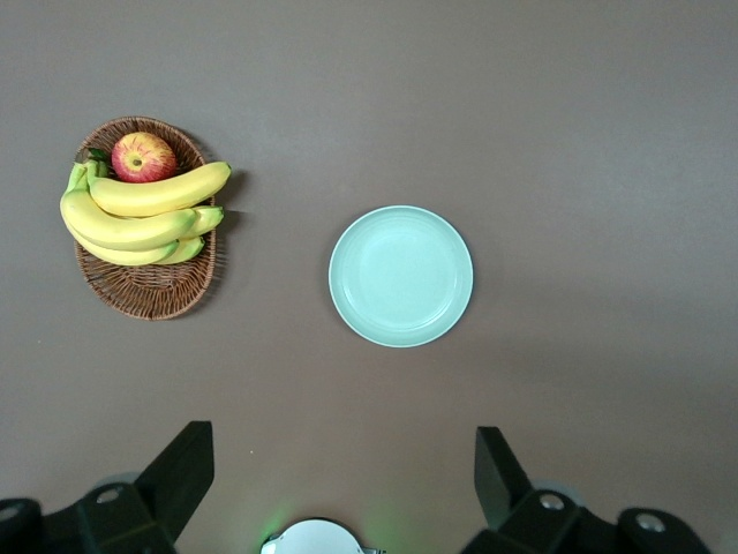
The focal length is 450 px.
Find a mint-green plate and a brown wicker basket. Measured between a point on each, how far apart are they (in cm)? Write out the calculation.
Mint-green plate: at (400, 274), depth ≈ 63.8 cm
Brown wicker basket: at (150, 293), depth ≈ 65.7 cm
Offset across the image ≈ 36.9 cm
Depth offset = 65.7 - 63.8 = 1.9 cm
Distance = √(offset across the image² + depth offset²) = √(36.9² + 1.9²) = 36.9 cm
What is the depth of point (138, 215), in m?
0.557
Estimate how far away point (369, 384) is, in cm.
67.6
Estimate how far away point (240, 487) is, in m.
0.723
